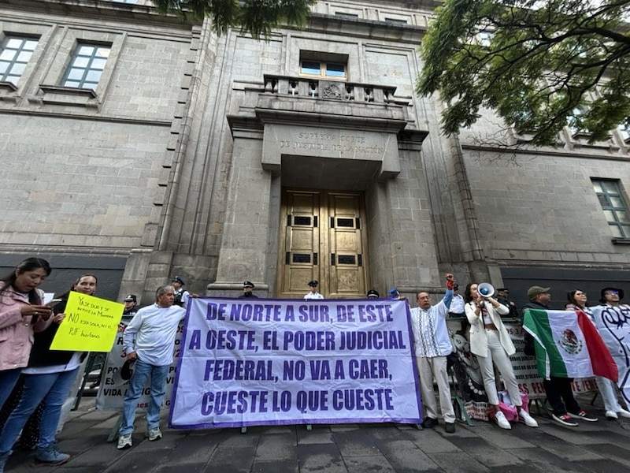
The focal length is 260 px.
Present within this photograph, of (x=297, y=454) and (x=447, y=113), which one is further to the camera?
(x=447, y=113)

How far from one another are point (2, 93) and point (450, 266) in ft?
58.0

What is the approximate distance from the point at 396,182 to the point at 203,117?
24.9 ft

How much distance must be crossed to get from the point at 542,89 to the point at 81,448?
1329cm

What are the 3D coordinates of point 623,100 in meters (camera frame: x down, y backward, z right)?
(-4.15, -7.91, 9.42)

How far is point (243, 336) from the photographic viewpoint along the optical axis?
409 centimetres

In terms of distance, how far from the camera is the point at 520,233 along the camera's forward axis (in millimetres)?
10375

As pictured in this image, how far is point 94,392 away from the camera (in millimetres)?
5520

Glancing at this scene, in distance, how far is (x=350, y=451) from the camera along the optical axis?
3.10m

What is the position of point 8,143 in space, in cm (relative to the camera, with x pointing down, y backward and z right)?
(-330, -915, -1084)

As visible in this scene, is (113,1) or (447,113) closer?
(447,113)

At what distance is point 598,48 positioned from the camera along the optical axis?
834cm

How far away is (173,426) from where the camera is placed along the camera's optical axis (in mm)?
3516

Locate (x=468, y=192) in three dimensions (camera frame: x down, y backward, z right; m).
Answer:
(-1.69, -9.98, 5.94)

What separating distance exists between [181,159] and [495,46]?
34.8ft

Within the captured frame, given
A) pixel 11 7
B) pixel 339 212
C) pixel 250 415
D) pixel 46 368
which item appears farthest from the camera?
pixel 11 7

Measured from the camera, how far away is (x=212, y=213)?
862 centimetres

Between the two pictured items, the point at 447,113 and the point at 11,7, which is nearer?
the point at 447,113

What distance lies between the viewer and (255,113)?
26.7ft

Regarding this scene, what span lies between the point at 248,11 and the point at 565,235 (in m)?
13.7

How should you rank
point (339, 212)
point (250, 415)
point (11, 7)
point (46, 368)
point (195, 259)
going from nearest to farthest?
1. point (46, 368)
2. point (250, 415)
3. point (195, 259)
4. point (339, 212)
5. point (11, 7)

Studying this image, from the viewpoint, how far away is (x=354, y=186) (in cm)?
954

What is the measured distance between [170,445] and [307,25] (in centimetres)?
1590
